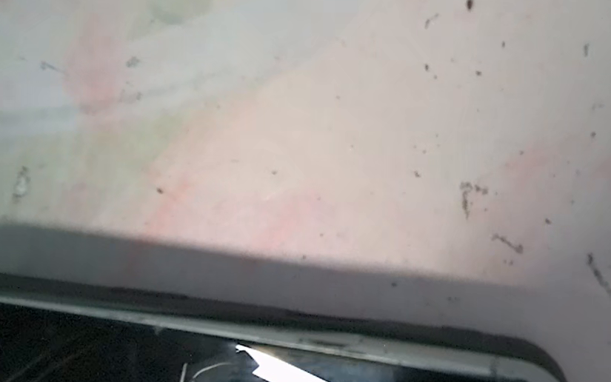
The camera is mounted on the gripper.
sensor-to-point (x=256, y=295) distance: 124 mm
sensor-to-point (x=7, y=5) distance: 142 mm
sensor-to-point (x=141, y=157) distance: 132 mm
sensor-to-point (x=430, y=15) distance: 99 mm
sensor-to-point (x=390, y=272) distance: 109 mm
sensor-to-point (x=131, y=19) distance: 129 mm
